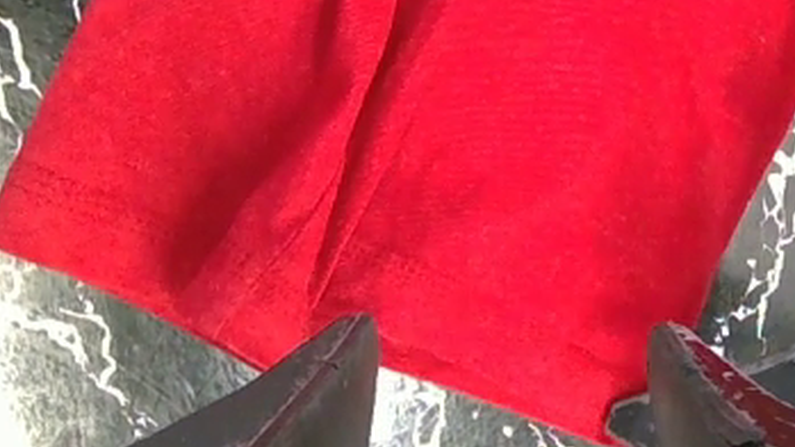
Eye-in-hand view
State the distance between the gripper fingertips and the red cloth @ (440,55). A rough figure will do. Answer: 0.16 metres
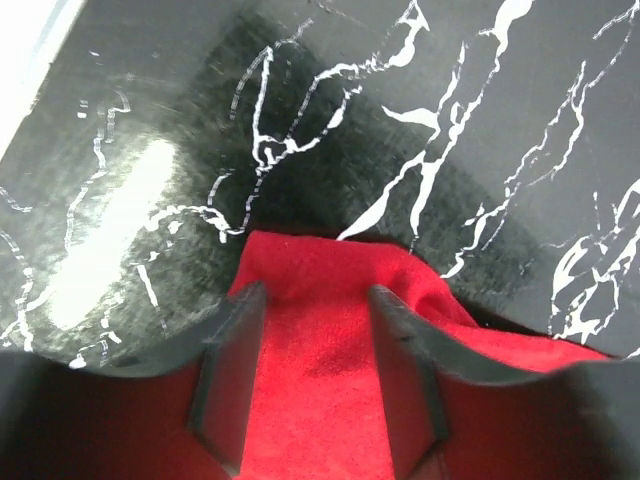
State the distance between the gripper fingertips and the red cloth @ (316,420). A rough figure will do. Answer: 0.06 metres
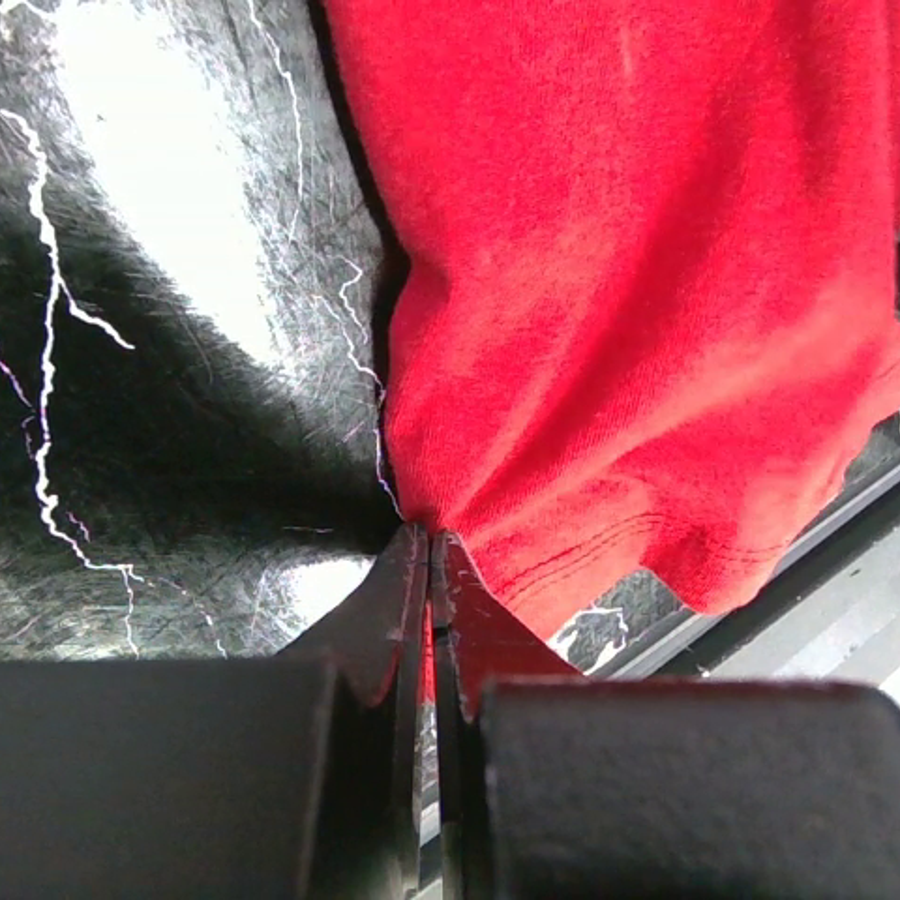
State the distance between the gripper fingertips and the red cloth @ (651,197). A rough figure will do. Answer: 0.08 metres
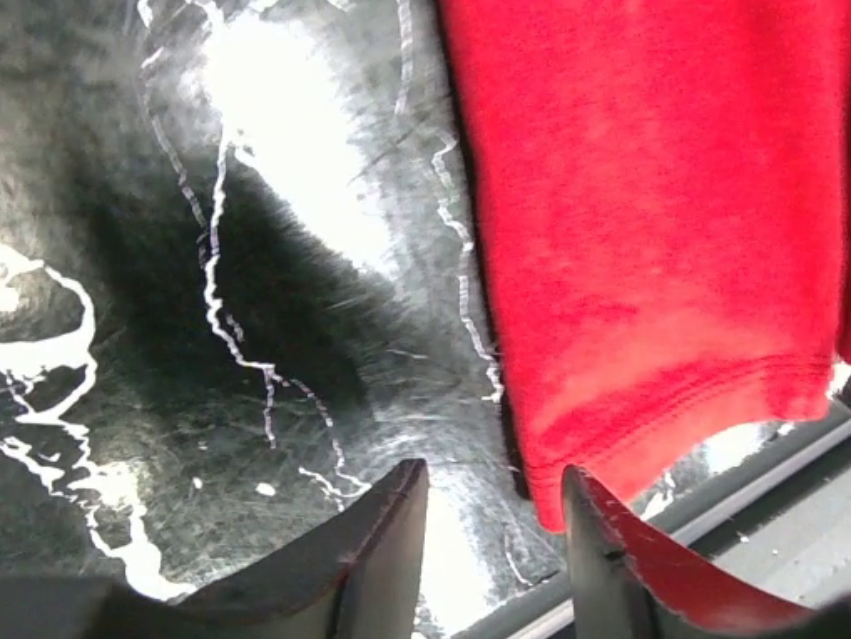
State the distance between the gripper fingertips and the red cloth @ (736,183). A rough figure will do. Answer: 0.10 metres
